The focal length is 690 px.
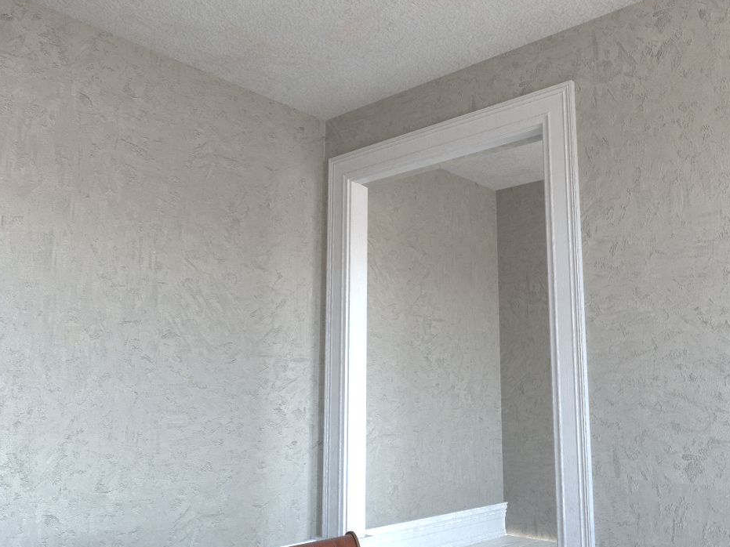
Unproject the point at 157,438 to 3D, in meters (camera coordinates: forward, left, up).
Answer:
(3.97, 1.18, -0.94)

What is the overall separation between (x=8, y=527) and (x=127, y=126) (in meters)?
2.21

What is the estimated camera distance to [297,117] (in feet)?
16.6

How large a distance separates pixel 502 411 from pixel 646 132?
3653 mm

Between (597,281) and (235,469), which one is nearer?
(597,281)

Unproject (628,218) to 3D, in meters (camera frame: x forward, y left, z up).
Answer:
(3.52, -1.35, 0.28)

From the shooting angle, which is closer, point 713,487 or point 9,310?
point 713,487

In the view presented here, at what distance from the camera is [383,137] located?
4.83 meters

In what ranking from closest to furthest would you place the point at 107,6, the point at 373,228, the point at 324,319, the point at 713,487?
the point at 713,487, the point at 107,6, the point at 324,319, the point at 373,228

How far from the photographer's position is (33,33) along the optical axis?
12.3ft

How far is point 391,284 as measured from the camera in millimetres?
5616

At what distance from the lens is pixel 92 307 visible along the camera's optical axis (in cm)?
379

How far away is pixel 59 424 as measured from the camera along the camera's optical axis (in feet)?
11.8

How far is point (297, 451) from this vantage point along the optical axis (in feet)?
15.4

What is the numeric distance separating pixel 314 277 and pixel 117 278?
1.49 m

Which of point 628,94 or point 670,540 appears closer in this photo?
point 670,540

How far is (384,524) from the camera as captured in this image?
522cm

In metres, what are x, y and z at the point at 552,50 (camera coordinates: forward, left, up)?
(3.98, -1.08, 1.28)

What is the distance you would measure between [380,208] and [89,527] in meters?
3.13

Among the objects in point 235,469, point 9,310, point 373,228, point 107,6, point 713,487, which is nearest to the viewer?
point 713,487

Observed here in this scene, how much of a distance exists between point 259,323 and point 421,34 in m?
2.07

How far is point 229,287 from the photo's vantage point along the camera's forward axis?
446 centimetres

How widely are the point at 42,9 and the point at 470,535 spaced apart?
197 inches
